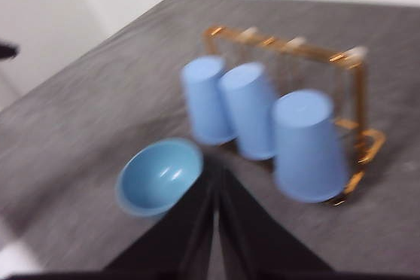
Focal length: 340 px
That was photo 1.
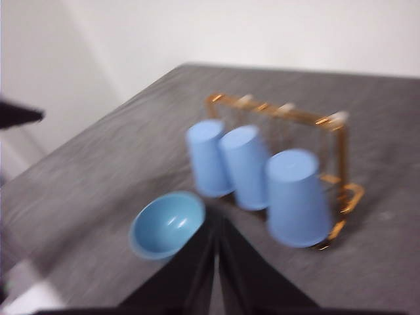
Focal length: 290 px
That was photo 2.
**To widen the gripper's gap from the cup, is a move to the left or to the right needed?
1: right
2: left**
2

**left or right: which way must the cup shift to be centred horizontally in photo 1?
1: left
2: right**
1

